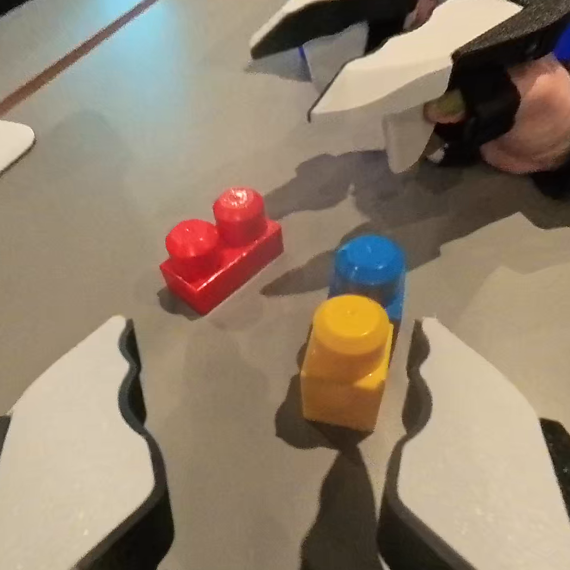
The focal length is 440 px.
Say the depth of pixel (389,152). (Unit: meters) Answer in JSON.
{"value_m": 0.219}

Is pixel (296,395) set back farther from the camera than pixel (551,62)? Answer in JSON.
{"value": false}

Depth estimate for pixel (186,359), please. (Unit: meters) Answer in JSON.
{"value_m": 0.215}

What's the range from the camera to pixel (233,88)? (Unit: meters) Answer in JSON.
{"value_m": 0.403}

how about pixel (85,199), is it farther than 0.1 m from the camera
Answer in JSON.
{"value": true}

What's the distance between pixel (233,88) and pixel (296,395)? (Unit: meters) Answer in JSON.
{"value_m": 0.302}

Find the depth of pixel (79,131). (Unit: meters) Answer in JSON.
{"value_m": 0.374}

